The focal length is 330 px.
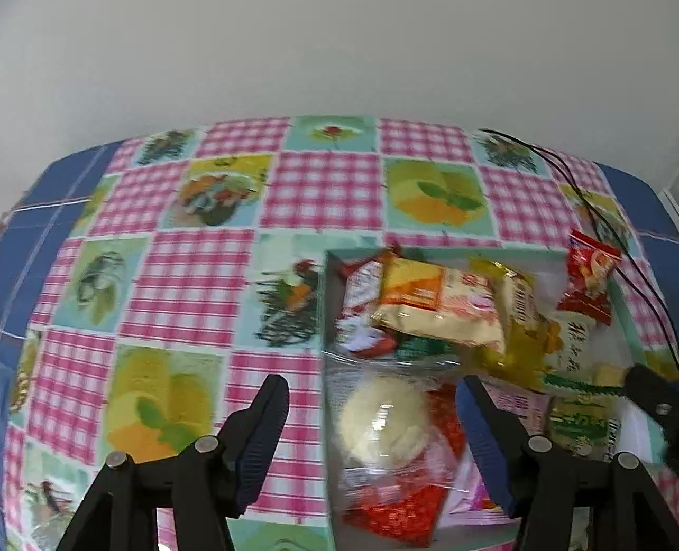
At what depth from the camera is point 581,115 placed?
364mm

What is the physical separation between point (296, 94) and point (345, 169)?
0.163m

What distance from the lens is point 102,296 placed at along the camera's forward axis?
0.897 ft

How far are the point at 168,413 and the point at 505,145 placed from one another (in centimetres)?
50.9

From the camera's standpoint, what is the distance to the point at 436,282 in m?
0.191

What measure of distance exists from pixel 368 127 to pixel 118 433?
0.443m

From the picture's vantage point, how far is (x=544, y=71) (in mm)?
330

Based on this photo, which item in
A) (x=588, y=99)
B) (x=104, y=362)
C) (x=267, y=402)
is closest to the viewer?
(x=267, y=402)

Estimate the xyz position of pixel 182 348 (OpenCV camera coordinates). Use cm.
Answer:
(-13.3, 5.9, 24.4)

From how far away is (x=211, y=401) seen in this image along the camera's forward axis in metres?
0.220

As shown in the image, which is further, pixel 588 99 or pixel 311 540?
pixel 588 99

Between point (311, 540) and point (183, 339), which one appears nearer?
point (311, 540)

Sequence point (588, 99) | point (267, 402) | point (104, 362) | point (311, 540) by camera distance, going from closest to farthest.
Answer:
1. point (267, 402)
2. point (311, 540)
3. point (104, 362)
4. point (588, 99)

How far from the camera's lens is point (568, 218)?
1.054 ft

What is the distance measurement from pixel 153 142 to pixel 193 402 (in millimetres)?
399

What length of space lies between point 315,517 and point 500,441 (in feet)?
0.549

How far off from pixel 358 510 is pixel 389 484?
0.035 m

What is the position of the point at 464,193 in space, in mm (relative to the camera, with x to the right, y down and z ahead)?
(136, -93, 335)

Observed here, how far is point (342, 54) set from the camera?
0.360m

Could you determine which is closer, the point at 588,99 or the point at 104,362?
the point at 104,362

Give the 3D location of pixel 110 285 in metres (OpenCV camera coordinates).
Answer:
(-0.242, 0.005, 0.280)

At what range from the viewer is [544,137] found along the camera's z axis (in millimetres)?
409

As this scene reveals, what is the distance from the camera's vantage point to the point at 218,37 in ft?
1.114
